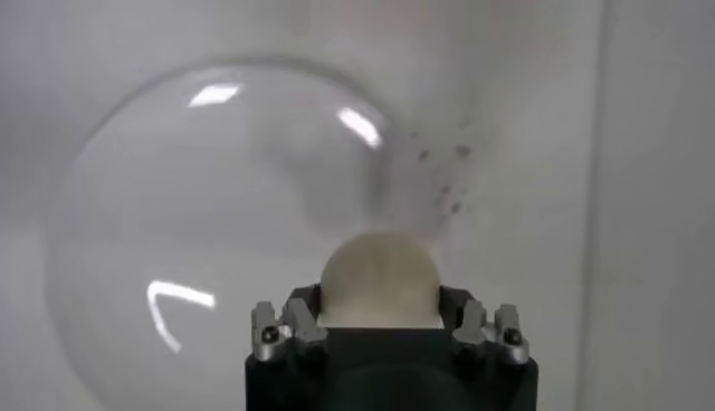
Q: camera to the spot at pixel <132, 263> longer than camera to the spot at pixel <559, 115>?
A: Nope
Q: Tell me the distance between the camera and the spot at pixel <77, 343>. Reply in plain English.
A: Looking through the camera, the spot at pixel <77, 343> is about 0.289 m away.
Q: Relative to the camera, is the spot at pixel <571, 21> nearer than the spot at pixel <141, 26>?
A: Nope
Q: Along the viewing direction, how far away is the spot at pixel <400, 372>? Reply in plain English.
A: The spot at pixel <400, 372> sits 0.133 m from the camera.
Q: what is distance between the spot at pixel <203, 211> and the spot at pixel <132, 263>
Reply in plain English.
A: A string stretched from the spot at pixel <203, 211> to the spot at pixel <132, 263> would measure 0.069 m.
